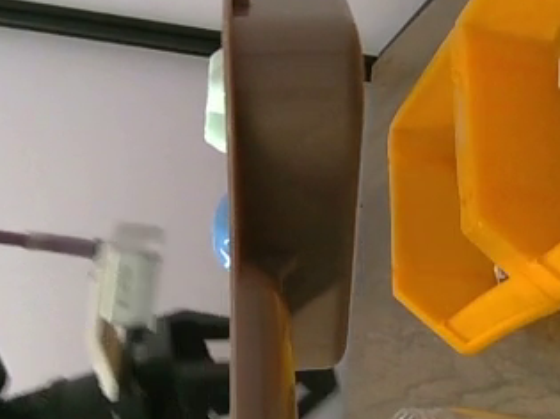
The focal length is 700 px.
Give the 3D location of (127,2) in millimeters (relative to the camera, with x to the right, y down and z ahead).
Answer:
(-190, -256, 866)

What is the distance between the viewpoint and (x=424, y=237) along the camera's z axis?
50.5 centimetres

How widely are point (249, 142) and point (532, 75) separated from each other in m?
0.352

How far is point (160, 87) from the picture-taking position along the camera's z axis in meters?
0.920

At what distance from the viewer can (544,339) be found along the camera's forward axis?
0.438m

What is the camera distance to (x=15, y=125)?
874 mm

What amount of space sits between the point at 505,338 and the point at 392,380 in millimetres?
224

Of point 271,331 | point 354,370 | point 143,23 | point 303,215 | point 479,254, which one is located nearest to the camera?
point 271,331

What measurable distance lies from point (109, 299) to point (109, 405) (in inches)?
2.12

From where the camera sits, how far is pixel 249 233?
4.72 inches

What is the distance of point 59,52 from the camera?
0.899m

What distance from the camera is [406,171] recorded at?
20.62 inches

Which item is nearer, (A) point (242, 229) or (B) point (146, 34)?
(A) point (242, 229)

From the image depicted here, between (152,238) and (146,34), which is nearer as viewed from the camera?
(152,238)

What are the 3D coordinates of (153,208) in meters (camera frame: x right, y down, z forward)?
(-0.163, -0.001, 0.891)

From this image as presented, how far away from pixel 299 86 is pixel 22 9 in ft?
2.825

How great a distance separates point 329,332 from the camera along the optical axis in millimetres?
136

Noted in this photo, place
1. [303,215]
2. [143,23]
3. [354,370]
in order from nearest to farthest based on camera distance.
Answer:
[303,215] → [354,370] → [143,23]

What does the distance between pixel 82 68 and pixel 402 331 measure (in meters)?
0.533

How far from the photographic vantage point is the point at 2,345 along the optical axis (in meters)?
0.828

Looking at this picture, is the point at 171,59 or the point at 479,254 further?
the point at 171,59

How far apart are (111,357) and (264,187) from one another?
0.222 m

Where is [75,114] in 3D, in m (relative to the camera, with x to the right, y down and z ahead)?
(-0.263, -0.122, 0.891)
